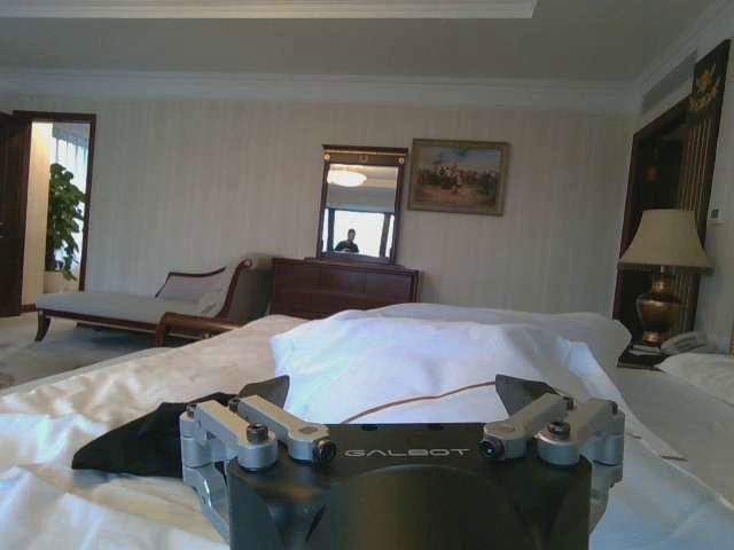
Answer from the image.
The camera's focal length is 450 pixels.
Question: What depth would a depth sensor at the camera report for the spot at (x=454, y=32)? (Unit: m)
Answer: 2.98

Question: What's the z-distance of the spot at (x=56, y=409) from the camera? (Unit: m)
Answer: 0.73

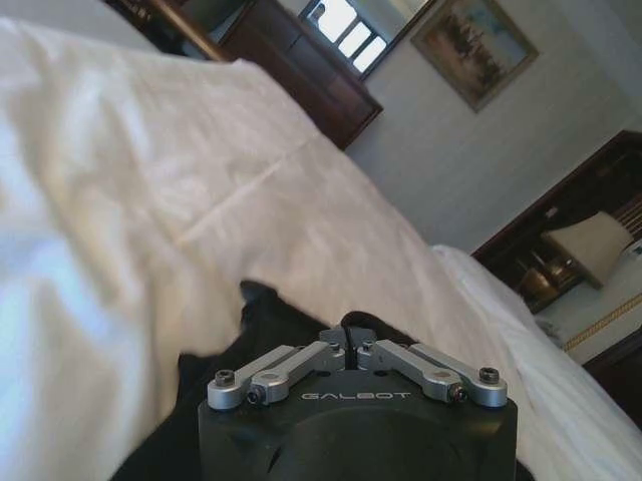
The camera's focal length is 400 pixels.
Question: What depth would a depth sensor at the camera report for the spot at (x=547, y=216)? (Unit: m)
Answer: 3.28

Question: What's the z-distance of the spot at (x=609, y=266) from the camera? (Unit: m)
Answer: 2.15

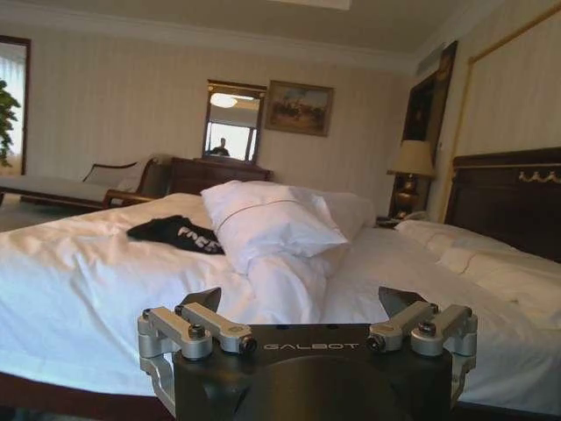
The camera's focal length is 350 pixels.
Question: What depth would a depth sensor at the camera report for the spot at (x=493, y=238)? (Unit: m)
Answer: 2.06

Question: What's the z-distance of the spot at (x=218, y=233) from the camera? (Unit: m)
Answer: 1.06

